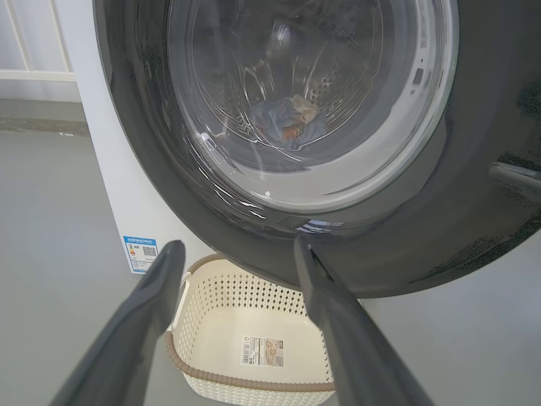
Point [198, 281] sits 49.0 cm from the camera.
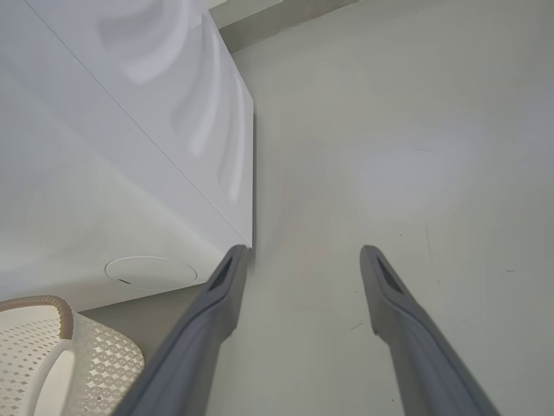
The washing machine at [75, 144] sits 18.4 cm from the camera.
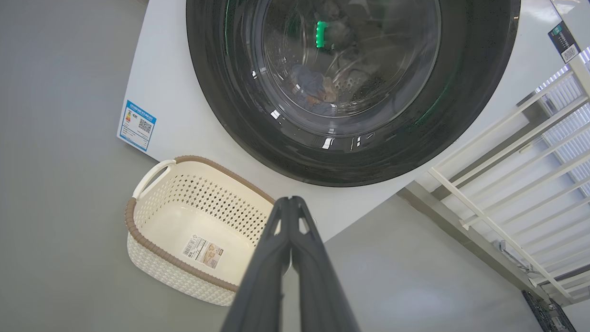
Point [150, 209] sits 44.6 cm from the camera.
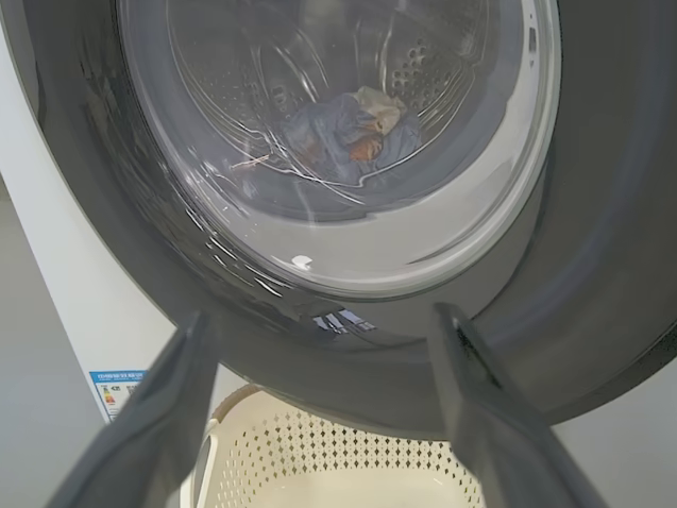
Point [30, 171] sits 42.9 cm from the camera.
